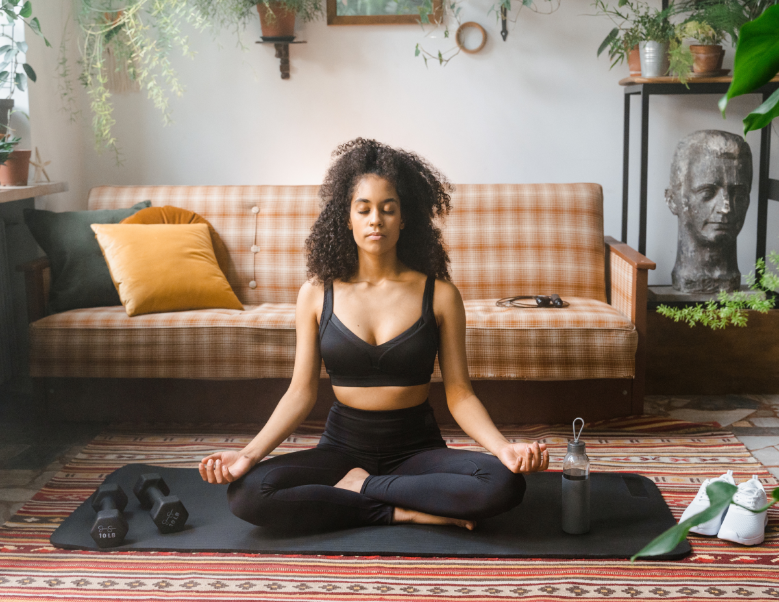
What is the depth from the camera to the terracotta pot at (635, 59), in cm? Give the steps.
Edge pixels: (634, 45), (637, 76)
Actual span across the line of sight ~ 13.1 cm
Span in the image = sqrt((637 - 634)**2 + (76 - 45)**2) = 31 px
Focal length ~ 740 px
Distance from the camera = focal length * actual span / span in the image = 740 * 13.1 / 31 = 312.7 cm
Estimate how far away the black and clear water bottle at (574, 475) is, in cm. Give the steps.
Edge pixels: (577, 417), (575, 534)
Actual span across the line of sight ~ 27.9 cm
Span in the image = sqrt((577 - 575)**2 + (534 - 417)**2) = 117 px
Distance from the camera = focal length * actual span / span in the image = 740 * 27.9 / 117 = 176.5 cm
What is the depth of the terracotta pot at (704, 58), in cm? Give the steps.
Edge pixels: (690, 51), (724, 51)
Actual span across the line of sight ~ 13.7 cm
Span in the image = 724 - 690 = 34 px
Distance from the camera = focal length * actual span / span in the image = 740 * 13.7 / 34 = 298.2 cm
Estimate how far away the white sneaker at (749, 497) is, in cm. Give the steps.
Edge pixels: (756, 475), (730, 540)
Actual span across the line of sight ~ 16.8 cm
Span in the image = sqrt((756 - 730)**2 + (540 - 475)**2) = 70 px
Distance from the camera = focal length * actual span / span in the image = 740 * 16.8 / 70 = 177.6 cm
